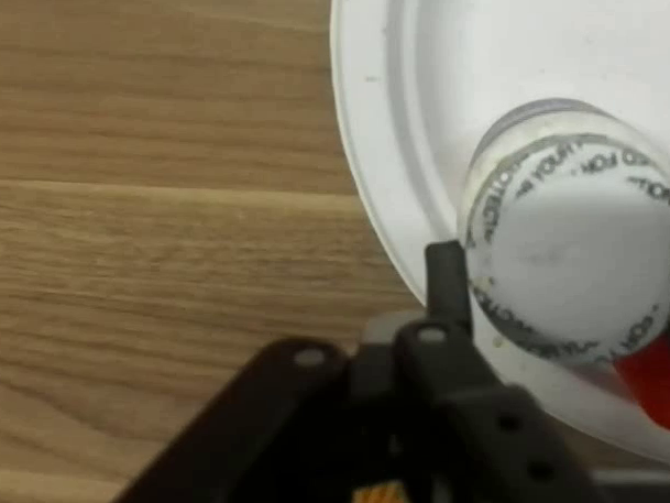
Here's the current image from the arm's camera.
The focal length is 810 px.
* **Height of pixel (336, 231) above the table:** 0.0 cm
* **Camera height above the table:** 22.0 cm
